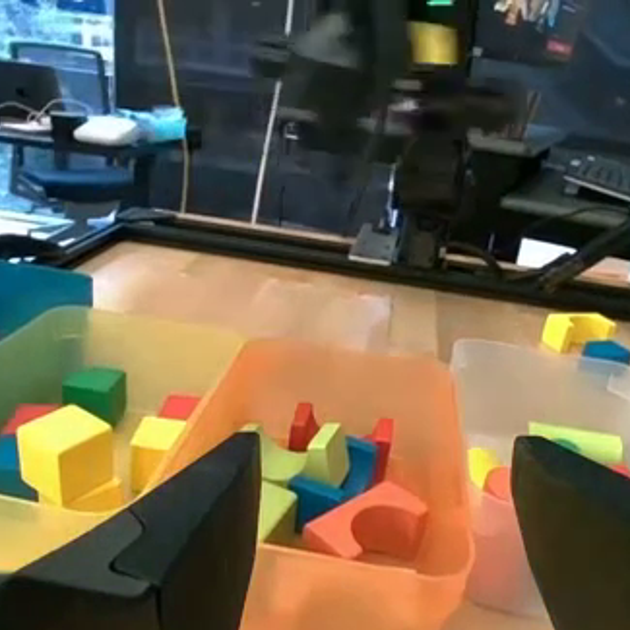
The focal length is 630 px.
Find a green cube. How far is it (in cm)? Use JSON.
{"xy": [92, 388], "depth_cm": 37.9}
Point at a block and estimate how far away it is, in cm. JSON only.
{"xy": [66, 437], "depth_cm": 28.3}
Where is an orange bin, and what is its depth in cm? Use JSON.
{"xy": [346, 619], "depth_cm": 24.1}
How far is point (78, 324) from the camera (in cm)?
40.4
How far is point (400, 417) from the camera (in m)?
0.395
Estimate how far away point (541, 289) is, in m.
0.738
